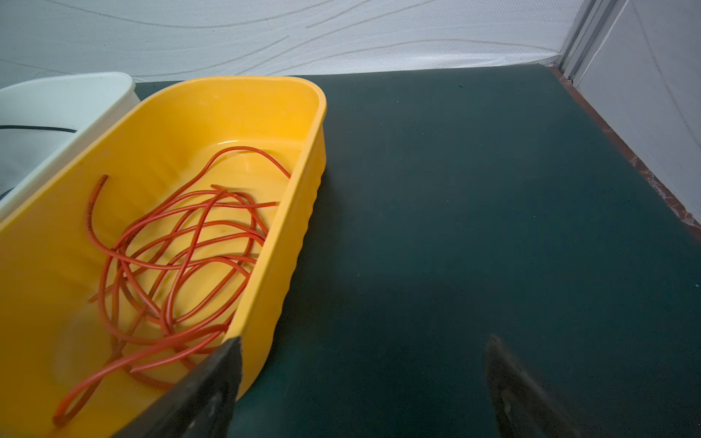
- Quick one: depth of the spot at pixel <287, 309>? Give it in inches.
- About 6.6 inches.
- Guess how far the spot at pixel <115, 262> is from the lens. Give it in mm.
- About 186 millimeters.
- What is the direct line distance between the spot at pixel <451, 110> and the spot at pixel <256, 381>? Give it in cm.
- About 30.2 centimeters.
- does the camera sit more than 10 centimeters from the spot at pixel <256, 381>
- Yes.
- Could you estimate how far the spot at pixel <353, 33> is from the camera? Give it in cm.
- About 35.2 centimeters.
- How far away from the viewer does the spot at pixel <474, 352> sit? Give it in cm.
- About 14.7 centimeters.
